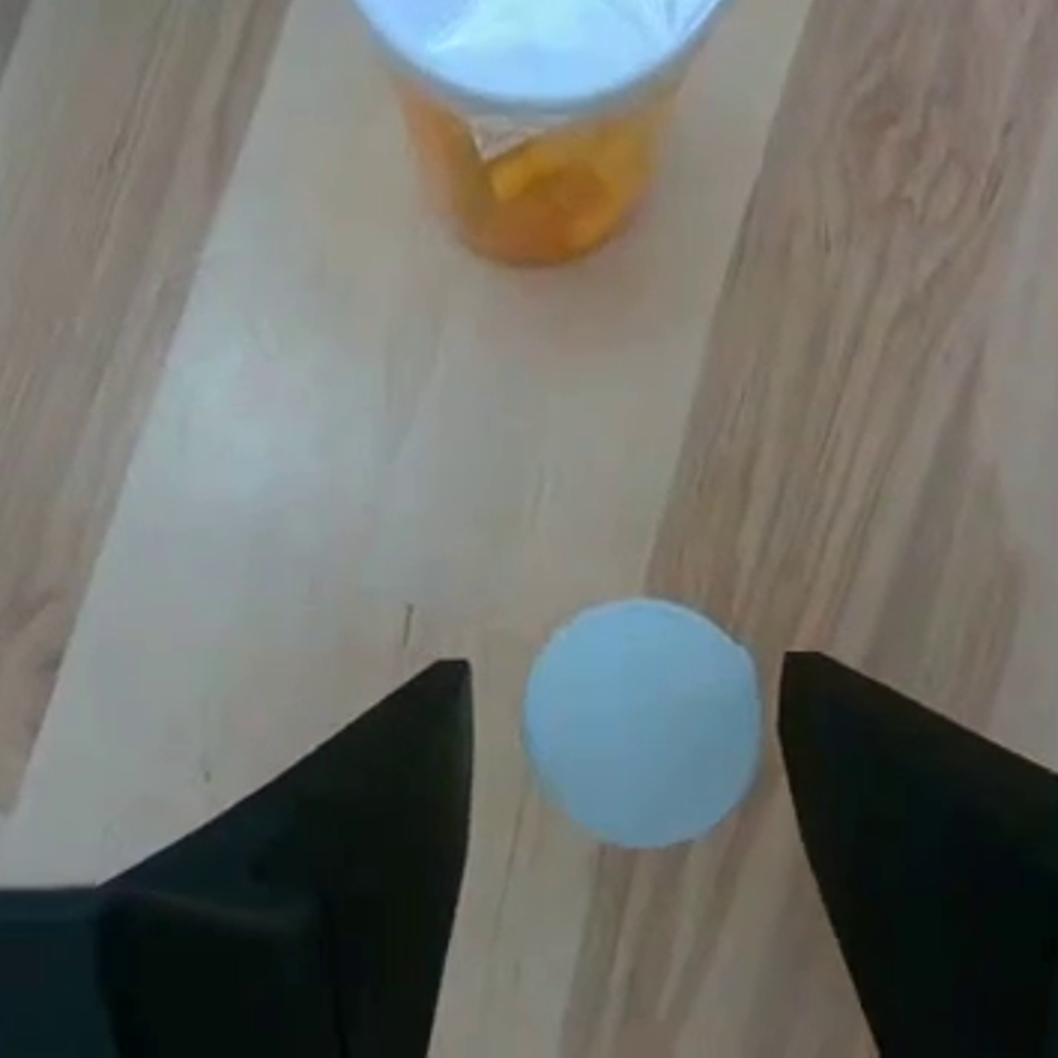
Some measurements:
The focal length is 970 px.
Q: What width must the gripper clear to close on the small white cap at 638,703?
A: About 0.024 m.
